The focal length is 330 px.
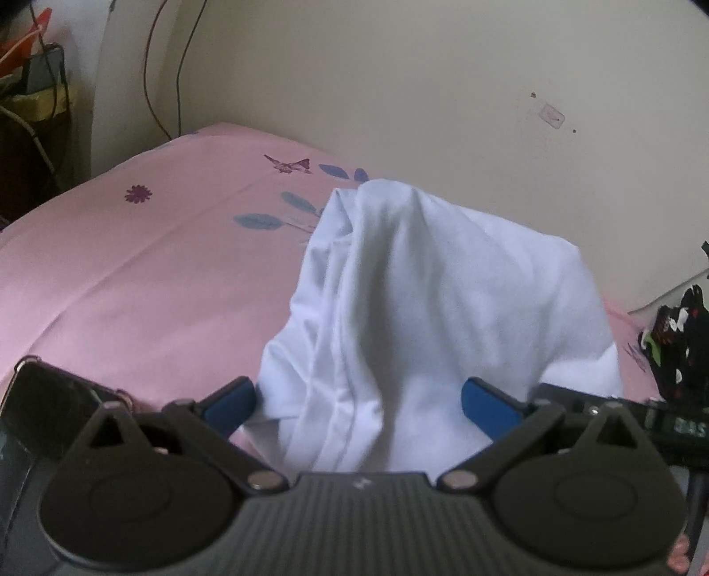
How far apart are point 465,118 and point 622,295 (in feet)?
1.378

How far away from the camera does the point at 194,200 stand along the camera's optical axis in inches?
9.56

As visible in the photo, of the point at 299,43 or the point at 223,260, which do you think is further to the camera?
the point at 299,43

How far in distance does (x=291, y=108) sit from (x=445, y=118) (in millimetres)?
211

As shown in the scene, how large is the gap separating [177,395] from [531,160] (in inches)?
18.55

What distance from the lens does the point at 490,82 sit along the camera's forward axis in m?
0.333

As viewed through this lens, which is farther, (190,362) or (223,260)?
(223,260)

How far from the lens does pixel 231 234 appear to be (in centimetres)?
23.0

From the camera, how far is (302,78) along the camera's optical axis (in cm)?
37.1

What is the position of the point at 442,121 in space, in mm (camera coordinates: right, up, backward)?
(106, 241, -379)

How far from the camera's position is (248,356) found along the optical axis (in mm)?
167

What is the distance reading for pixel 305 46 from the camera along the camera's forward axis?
345 millimetres

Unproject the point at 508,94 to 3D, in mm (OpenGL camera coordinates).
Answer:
(191, 274, -337)

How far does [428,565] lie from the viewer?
3.8 centimetres

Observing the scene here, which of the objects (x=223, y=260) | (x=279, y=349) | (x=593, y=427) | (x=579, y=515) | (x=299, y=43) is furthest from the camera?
(x=299, y=43)

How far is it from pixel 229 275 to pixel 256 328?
46 mm

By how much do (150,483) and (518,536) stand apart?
71mm

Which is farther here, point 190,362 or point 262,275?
point 262,275

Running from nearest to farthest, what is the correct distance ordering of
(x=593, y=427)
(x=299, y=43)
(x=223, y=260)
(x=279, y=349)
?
(x=593, y=427) → (x=279, y=349) → (x=223, y=260) → (x=299, y=43)

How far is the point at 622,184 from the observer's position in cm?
36.7

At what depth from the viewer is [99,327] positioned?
13.7cm

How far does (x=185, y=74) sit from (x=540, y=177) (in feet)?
1.853

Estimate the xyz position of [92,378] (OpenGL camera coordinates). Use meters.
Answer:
(-0.130, -0.035, -0.118)
